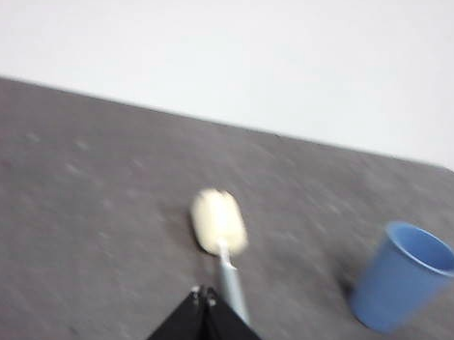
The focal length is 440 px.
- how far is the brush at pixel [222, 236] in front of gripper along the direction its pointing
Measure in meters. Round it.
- 0.33 meters
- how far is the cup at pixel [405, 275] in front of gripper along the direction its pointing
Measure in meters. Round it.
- 0.28 meters
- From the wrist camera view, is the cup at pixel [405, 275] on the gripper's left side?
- no
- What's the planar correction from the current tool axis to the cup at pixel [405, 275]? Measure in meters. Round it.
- 0.20 meters right / 0.14 meters down
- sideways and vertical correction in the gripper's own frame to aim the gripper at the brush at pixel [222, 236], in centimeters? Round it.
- 2 centimeters right / 12 centimeters down
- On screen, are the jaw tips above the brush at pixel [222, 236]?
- no
